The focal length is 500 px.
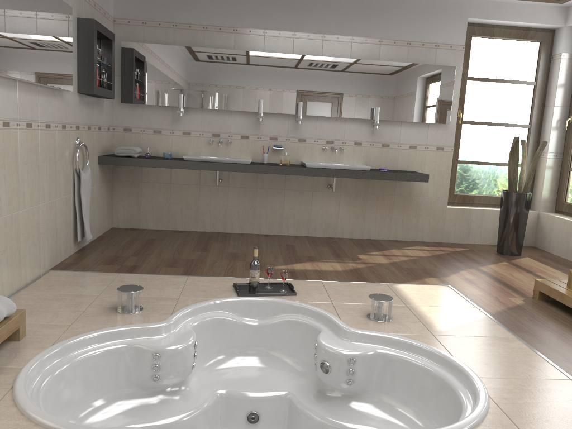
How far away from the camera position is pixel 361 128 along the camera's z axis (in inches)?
209

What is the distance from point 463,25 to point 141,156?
3631mm

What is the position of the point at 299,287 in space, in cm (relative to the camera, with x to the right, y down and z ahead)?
(10, 52, 357)

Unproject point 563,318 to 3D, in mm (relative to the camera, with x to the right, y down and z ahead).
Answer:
(1823, 680, 3249)

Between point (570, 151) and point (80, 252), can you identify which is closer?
point (80, 252)

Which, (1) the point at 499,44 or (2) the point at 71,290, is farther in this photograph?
(1) the point at 499,44

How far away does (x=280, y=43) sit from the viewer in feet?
16.7

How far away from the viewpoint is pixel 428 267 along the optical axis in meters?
4.39

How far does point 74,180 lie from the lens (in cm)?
405

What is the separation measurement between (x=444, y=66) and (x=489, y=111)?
2.73 feet

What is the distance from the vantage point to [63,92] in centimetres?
374

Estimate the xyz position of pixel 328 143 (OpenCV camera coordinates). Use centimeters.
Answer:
(46, -76, 530)

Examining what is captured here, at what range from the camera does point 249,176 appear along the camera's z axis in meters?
5.29

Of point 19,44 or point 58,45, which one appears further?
point 58,45

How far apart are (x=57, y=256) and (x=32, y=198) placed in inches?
25.6

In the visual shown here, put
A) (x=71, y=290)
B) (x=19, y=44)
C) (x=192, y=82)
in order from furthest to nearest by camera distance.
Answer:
(x=192, y=82) > (x=71, y=290) > (x=19, y=44)

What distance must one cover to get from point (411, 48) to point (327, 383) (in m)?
3.81

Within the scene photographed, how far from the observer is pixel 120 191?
17.1ft

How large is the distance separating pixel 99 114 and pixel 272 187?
1.86 meters

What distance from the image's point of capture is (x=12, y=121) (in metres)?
2.95

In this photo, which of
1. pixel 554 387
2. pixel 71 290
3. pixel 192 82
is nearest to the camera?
pixel 554 387

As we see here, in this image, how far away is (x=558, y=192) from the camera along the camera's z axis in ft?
18.1

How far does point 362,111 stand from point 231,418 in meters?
3.44
